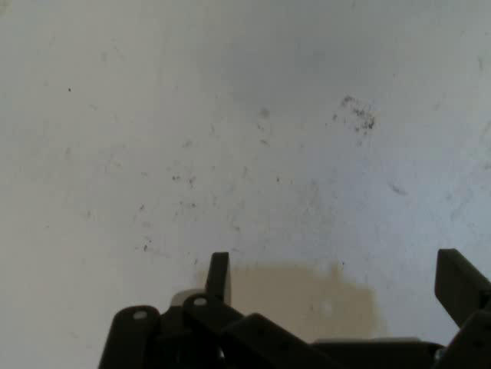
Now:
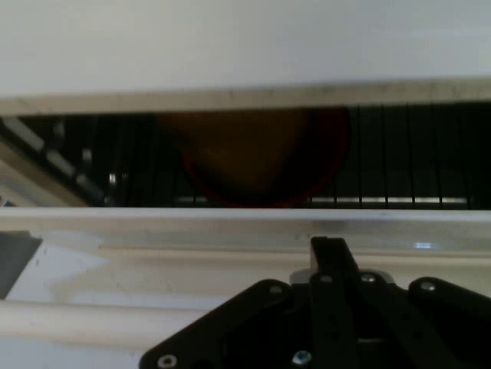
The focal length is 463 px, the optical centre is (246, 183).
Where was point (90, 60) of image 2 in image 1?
out of view
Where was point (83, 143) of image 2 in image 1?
out of view
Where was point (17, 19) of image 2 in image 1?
out of view
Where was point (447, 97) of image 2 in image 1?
out of view
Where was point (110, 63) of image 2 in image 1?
out of view
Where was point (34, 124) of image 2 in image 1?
out of view
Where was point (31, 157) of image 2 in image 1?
out of view
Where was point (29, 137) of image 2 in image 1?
out of view
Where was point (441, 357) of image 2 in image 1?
on the gripper
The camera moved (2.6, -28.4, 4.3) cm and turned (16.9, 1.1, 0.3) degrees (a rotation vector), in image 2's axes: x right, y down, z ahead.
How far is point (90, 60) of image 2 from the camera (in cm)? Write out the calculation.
Match in image 1: out of view, so can't triangulate
Estimated depth ~ 21.0 cm
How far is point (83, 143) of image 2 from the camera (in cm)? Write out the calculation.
Match in image 1: out of view, so can't triangulate
Estimated depth ~ 37.6 cm
